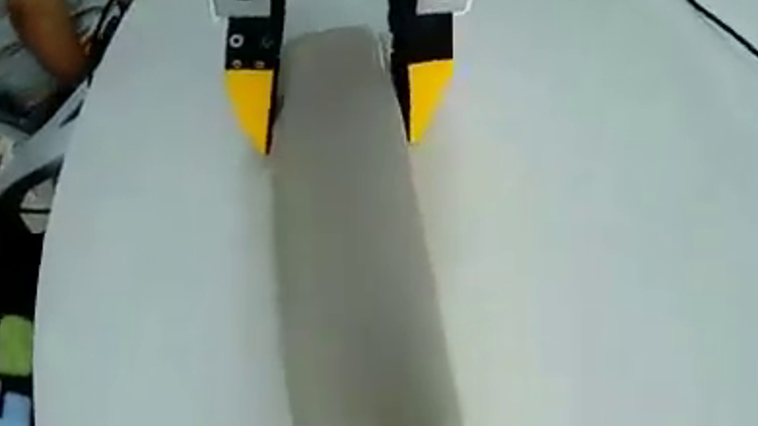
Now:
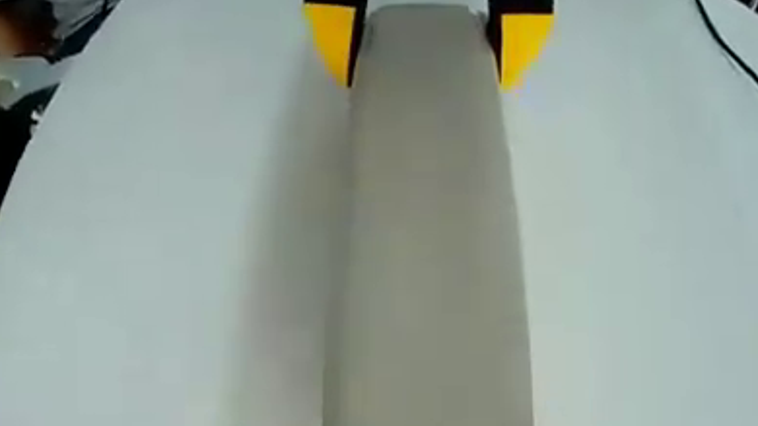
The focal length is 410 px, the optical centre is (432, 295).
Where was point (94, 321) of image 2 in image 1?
[201, 415]
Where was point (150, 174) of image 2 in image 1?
[214, 247]
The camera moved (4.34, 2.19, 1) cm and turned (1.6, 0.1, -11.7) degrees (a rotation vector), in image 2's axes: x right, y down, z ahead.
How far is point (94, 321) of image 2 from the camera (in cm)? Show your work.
In image 1: (201, 415)
Lens distortion: too large to triangulate
Estimated depth ≈ 13.5 cm
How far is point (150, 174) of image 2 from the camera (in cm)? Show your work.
In image 1: (214, 247)
Lens distortion: too large to triangulate
Estimated depth ≈ 16.0 cm
